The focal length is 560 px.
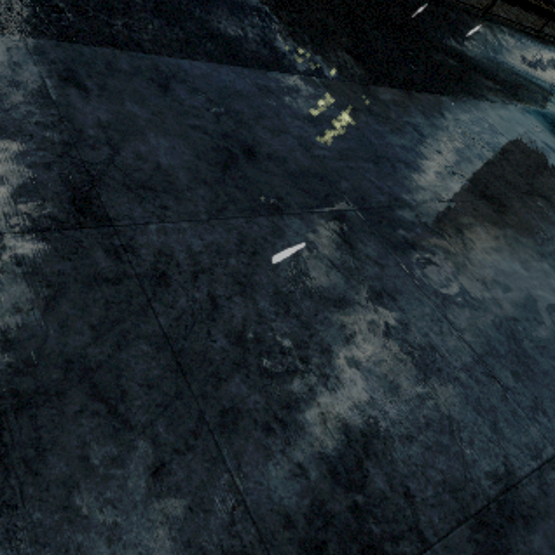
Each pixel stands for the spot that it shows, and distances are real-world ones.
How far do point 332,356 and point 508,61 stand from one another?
10.0 metres

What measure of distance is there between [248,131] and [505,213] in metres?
1.86

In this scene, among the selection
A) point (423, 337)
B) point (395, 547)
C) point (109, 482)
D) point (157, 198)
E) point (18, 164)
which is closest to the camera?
point (109, 482)

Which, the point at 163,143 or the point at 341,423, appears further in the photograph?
the point at 163,143

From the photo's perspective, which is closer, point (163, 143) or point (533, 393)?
point (163, 143)

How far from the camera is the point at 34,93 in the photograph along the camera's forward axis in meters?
2.16

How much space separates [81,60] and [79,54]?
5 centimetres

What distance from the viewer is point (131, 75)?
265cm

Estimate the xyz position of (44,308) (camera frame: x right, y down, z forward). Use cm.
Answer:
(-68, 9, 158)

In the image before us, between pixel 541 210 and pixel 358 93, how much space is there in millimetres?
1486

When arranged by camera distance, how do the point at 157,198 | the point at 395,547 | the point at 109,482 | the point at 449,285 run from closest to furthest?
the point at 109,482 < the point at 395,547 < the point at 157,198 < the point at 449,285

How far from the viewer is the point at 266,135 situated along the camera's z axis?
2943mm

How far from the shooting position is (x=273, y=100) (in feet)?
10.8

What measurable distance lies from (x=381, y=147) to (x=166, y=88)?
1488 mm

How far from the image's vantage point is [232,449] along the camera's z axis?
1652mm

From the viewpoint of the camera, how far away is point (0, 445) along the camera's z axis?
1309 mm

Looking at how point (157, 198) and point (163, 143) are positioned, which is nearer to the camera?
point (157, 198)

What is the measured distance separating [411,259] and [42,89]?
74.2 inches

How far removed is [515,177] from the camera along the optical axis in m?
4.42

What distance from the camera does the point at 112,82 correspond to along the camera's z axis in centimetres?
252

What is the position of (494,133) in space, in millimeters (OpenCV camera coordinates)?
(1831, -1274, 4979)

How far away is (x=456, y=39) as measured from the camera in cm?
938

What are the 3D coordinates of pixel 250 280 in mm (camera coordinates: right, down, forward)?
(-111, -5, 2132)
